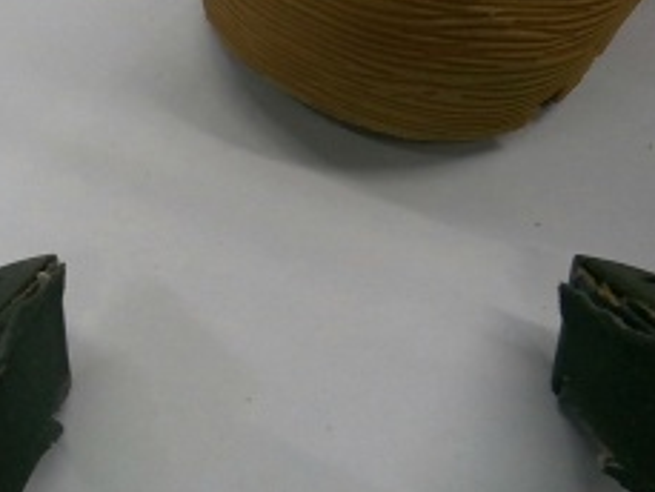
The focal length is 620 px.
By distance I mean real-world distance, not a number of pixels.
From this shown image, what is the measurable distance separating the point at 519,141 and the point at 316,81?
0.05 m

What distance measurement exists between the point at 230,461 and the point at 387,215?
2.11 inches

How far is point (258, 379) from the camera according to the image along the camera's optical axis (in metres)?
0.10

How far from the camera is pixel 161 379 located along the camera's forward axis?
0.10m

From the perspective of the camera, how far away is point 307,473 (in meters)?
0.10

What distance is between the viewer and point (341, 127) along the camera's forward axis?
130 millimetres

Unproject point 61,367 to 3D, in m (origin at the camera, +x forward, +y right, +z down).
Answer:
(0.087, -0.039, 0.018)

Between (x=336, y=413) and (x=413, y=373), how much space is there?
0.01 m

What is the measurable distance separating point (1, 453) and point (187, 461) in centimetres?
3.3

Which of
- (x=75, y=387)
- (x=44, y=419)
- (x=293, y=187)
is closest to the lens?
(x=44, y=419)

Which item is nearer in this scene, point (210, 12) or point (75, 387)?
point (75, 387)

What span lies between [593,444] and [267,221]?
6.6 centimetres

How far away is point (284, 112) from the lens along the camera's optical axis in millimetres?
130

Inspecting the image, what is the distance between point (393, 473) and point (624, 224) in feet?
0.22

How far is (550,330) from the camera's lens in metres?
0.11

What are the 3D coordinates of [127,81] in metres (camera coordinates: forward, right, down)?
(0.131, -0.043, -0.036)

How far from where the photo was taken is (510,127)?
12.3cm

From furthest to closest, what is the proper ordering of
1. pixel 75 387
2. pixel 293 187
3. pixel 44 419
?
pixel 293 187, pixel 75 387, pixel 44 419

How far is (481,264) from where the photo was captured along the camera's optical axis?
0.384 feet

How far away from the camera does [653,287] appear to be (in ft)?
0.27

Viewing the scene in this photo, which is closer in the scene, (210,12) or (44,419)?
(44,419)

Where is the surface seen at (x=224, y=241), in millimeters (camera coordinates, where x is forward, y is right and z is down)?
(114, -19, -1)
